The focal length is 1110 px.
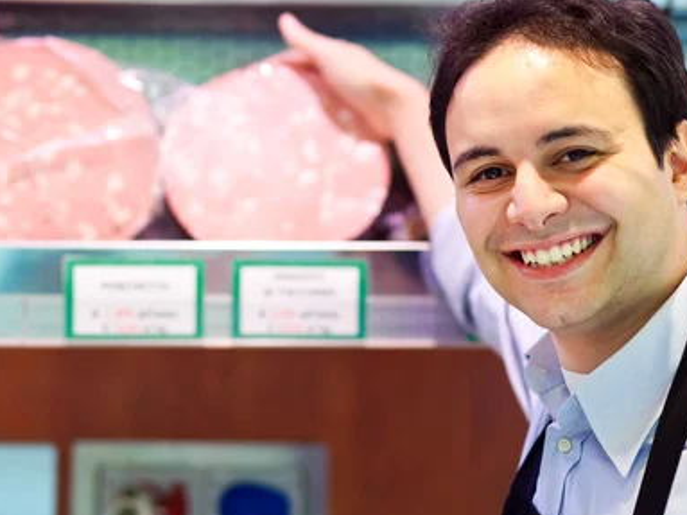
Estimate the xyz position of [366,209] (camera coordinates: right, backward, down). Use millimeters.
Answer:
(32, -1511, -66)

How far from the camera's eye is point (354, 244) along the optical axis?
1.44 m

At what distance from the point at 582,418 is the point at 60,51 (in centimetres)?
89

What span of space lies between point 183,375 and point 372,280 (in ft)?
1.11

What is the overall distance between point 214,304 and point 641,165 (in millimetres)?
656

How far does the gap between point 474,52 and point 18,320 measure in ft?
2.45

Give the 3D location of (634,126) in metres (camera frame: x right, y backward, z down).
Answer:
(0.25, -0.95, -0.11)

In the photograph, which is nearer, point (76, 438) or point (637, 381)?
point (637, 381)

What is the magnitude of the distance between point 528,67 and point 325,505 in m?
0.90

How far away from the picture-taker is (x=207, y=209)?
1.50 metres

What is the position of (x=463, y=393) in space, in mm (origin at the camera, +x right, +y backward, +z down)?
(174, -1606, 197)

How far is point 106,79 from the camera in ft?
5.04

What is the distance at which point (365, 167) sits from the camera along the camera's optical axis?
5.01ft

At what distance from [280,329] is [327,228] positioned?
163mm

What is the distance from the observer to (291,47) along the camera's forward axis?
66.7 inches

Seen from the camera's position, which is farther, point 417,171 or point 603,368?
point 417,171

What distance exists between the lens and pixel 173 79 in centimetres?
162

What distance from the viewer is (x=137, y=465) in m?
1.71

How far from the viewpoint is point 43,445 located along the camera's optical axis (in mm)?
1634

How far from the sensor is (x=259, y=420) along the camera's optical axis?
1605 millimetres

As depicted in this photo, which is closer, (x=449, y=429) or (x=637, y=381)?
(x=637, y=381)
